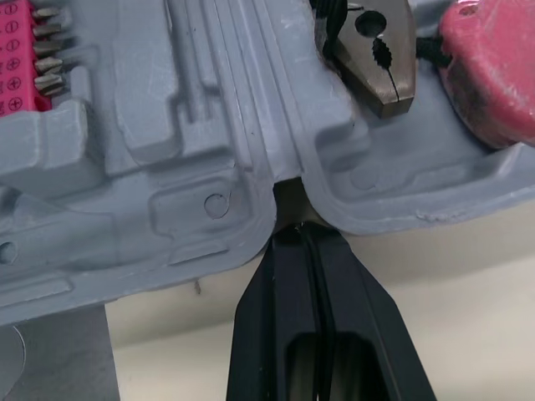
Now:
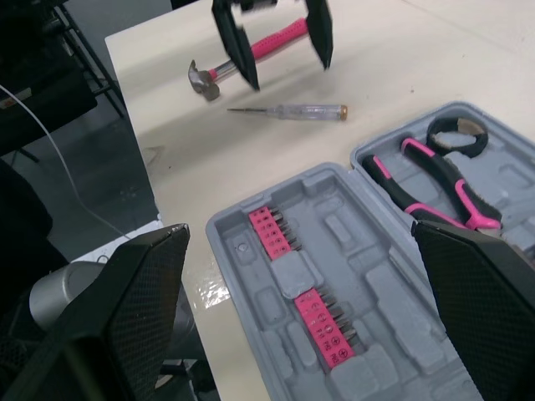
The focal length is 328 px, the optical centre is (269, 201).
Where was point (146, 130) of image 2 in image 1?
out of view
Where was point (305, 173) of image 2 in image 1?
out of view
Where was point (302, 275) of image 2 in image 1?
out of view
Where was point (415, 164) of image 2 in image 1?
out of view
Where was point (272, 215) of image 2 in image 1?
out of view
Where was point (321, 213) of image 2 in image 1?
out of view
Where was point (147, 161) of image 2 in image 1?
out of view
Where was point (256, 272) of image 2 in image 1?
out of view
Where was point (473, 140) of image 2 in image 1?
out of view
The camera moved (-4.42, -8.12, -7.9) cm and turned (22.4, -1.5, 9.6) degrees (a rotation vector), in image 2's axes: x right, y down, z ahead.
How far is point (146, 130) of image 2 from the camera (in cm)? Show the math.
Same point in image 1: out of view, so can't triangulate
Depth by eye ≈ 37.8 cm
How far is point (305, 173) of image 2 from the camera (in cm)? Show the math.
Same point in image 1: out of view, so can't triangulate
Depth by eye ≈ 27.5 cm
